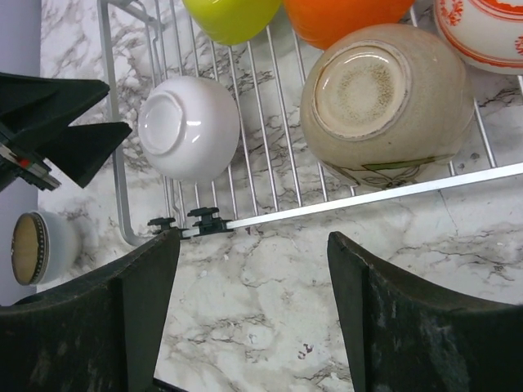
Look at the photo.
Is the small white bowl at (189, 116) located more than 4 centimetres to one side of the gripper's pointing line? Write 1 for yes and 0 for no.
1
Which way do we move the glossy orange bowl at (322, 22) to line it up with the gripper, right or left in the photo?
Left.
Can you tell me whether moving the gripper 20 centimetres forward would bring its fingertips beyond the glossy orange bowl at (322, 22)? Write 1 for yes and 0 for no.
1
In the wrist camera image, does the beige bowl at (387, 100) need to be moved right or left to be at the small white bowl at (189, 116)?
Left.
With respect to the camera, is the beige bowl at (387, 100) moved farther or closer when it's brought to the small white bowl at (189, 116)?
Farther.
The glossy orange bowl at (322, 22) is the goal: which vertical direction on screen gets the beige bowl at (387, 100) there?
Up.
